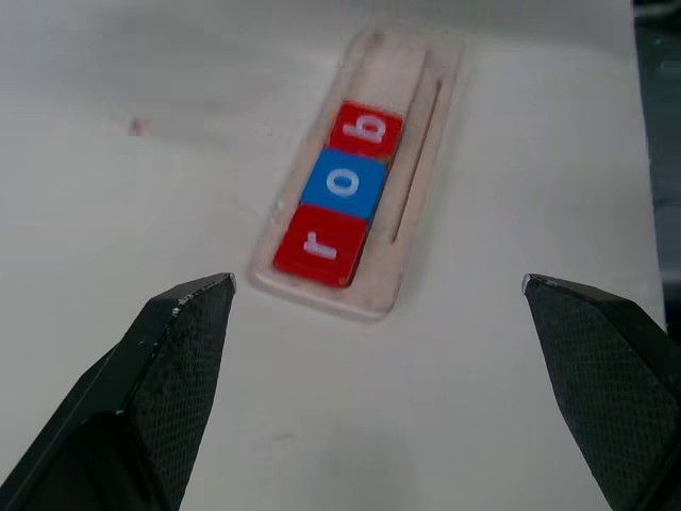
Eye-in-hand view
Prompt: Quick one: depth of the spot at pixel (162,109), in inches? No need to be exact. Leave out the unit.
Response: 8

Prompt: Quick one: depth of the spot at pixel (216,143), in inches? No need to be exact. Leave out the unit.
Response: 8

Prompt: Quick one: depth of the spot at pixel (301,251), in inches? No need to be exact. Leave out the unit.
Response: 7

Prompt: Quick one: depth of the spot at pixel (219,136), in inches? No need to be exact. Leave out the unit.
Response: 8

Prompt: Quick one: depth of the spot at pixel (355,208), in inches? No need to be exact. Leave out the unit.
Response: 7

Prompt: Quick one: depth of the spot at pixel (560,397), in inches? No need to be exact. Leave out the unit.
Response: 3

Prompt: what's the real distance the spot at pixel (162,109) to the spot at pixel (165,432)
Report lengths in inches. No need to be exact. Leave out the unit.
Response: 7

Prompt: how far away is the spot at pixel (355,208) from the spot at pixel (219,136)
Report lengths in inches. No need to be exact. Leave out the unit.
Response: 3

